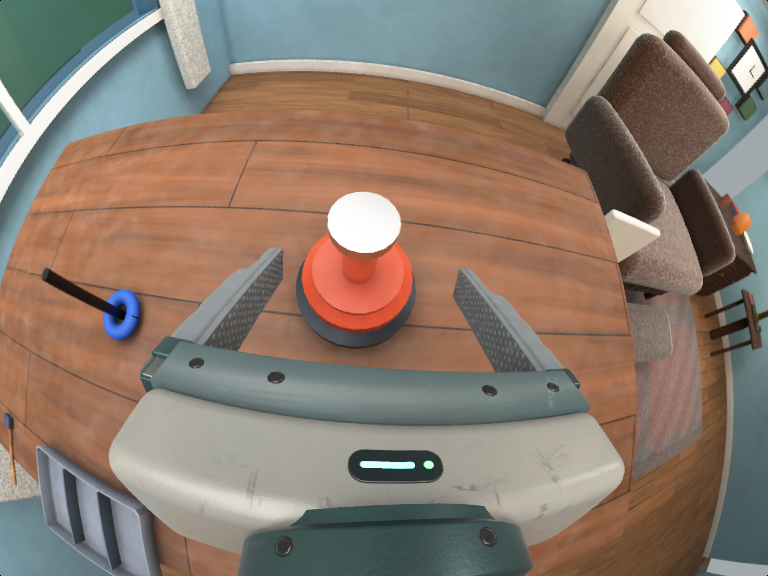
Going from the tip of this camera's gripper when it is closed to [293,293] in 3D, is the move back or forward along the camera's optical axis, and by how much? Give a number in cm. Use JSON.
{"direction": "forward", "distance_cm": 7.1}

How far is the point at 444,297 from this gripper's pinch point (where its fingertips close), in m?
0.118

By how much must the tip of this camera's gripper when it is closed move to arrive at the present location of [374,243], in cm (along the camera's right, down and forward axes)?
(0.4, -1.5, -4.4)

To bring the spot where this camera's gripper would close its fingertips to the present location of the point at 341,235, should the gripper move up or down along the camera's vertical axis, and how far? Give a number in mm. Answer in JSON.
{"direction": "up", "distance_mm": 19}

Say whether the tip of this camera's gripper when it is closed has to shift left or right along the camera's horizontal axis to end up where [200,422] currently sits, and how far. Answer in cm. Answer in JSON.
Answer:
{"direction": "left", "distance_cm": 3.0}

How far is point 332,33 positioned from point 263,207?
2.093 metres

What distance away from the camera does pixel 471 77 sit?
5.795 ft

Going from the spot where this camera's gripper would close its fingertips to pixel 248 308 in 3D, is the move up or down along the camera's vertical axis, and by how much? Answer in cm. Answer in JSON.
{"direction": "down", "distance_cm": 2.1}

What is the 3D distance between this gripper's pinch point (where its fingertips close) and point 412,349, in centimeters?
10.4

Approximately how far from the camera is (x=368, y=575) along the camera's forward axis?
0.081 ft

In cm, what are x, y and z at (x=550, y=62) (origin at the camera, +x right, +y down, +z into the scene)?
(127.2, -172.2, 146.6)

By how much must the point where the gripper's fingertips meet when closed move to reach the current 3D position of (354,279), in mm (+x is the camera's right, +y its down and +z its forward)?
(-13, 4, 14)

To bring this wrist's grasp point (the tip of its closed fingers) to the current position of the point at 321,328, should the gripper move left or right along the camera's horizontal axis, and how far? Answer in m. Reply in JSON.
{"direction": "left", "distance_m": 0.046}

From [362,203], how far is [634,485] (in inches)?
84.27

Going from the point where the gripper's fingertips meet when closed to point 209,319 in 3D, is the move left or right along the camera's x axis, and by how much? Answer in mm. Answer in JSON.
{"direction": "left", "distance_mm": 62}

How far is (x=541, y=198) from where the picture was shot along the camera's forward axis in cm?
37.6

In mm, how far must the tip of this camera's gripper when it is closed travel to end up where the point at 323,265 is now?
48

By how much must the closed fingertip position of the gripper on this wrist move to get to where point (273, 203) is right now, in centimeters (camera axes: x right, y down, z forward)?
(-12.0, -8.8, 10.4)

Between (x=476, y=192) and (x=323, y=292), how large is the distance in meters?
0.253

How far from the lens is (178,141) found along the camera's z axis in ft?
1.093
